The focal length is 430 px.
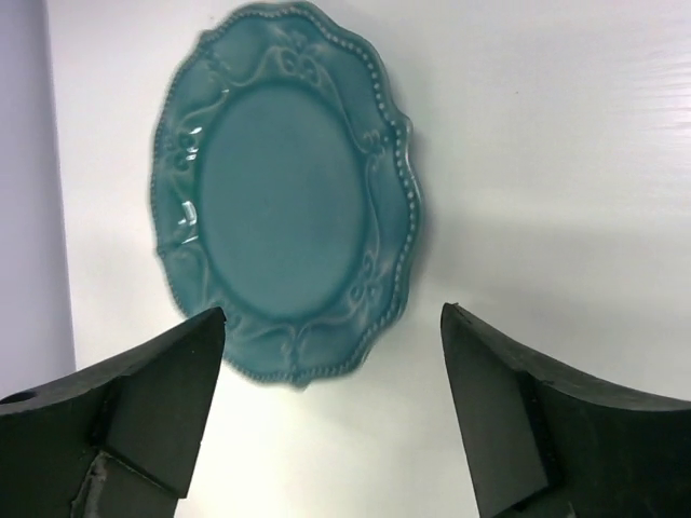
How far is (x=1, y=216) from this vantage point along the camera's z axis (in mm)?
412

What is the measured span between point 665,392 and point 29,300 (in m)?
0.535

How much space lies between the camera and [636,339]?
157mm

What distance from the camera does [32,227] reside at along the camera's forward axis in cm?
43.4

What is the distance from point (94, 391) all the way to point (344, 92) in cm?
16.4

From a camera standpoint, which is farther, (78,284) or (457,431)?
(78,284)

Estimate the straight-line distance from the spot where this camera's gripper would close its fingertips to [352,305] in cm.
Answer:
6.3

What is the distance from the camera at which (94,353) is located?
414 mm

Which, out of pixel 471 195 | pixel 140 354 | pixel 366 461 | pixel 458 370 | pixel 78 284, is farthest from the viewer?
pixel 78 284

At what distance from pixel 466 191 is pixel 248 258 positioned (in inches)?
5.10

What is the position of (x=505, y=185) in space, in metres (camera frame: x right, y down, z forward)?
(0.067, -0.033, 0.180)

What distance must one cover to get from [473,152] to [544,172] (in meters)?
0.031

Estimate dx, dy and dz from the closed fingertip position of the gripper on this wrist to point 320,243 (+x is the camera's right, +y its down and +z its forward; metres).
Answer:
(-0.009, -0.029, 0.073)

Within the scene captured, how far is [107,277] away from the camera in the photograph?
388mm

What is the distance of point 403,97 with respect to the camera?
205mm

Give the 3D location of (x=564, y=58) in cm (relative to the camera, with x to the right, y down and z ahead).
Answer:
(8.4, -7.9, 16.4)

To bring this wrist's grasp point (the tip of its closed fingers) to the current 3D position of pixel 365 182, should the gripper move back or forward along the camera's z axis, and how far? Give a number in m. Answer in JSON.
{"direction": "forward", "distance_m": 0.053}

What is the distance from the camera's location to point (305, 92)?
215mm

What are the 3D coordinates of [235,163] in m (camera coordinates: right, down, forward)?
(-0.065, -0.058, 0.249)

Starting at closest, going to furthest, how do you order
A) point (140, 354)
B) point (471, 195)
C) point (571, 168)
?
point (140, 354)
point (571, 168)
point (471, 195)

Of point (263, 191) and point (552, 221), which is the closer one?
point (552, 221)

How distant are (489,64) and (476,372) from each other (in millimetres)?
134

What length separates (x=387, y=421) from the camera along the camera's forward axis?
22.5 cm

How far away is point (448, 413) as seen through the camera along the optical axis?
204mm

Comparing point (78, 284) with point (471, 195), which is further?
point (78, 284)

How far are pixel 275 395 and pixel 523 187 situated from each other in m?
0.194

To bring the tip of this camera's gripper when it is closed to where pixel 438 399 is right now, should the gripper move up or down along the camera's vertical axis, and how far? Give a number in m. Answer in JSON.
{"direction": "down", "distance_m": 0.048}
